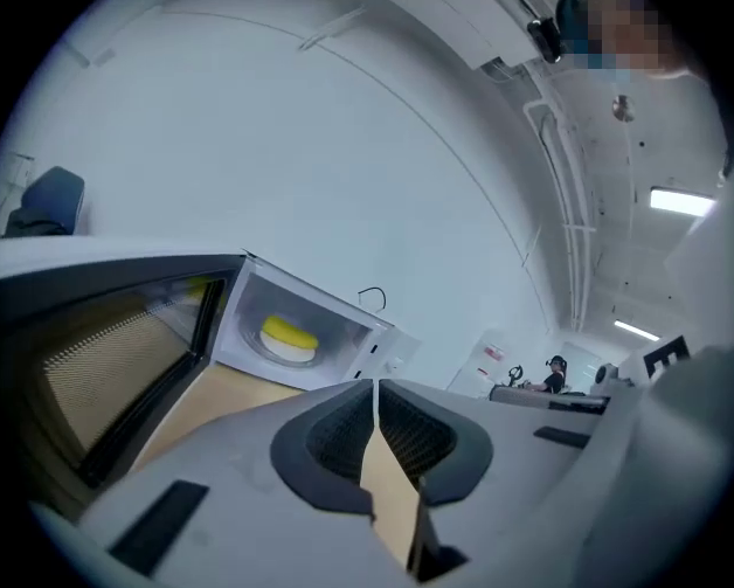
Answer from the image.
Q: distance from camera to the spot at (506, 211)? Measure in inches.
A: 48.3
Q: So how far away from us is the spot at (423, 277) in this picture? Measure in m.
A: 1.052
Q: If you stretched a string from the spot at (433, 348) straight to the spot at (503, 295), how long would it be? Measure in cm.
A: 93.3
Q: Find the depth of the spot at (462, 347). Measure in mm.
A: 1390
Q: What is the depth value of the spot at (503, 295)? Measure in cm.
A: 144.8
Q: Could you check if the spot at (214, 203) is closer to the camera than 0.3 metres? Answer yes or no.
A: No.
